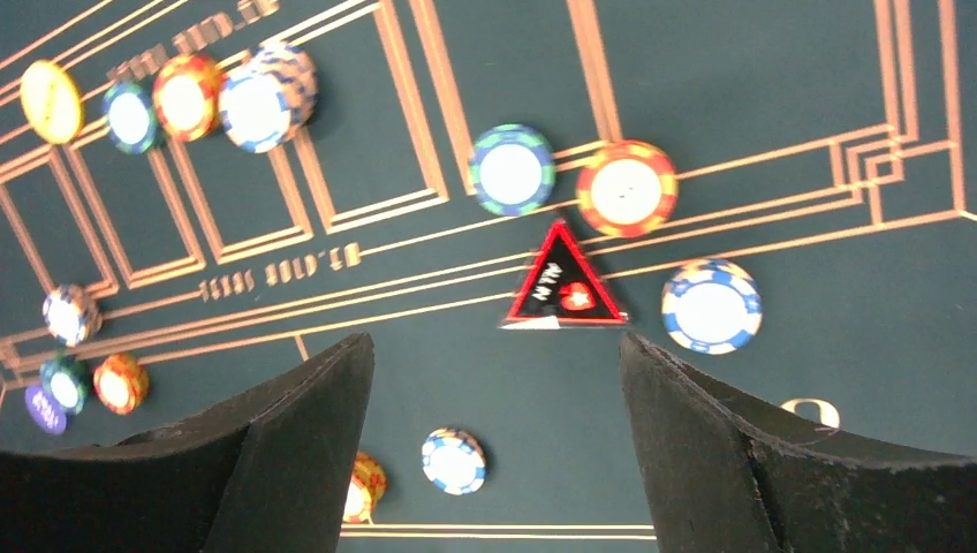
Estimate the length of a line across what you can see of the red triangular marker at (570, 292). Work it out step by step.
Actual span ≈ 5.4 cm
Edge pixels: (529, 272), (627, 321)
Span in the image = √((627 - 529)² + (321 - 272)²) = 110 px
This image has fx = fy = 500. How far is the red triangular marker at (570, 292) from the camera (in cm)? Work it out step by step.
Distance from the camera = focal length · actual span / span in the image = 500 · 5.4 / 110 = 24.5 cm
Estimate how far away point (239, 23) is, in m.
0.268
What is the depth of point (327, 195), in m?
0.283
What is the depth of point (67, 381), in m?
0.388
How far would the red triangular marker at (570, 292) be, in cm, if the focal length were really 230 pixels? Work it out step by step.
Distance from the camera = focal length · actual span / span in the image = 230 · 5.4 / 110 = 11.3 cm
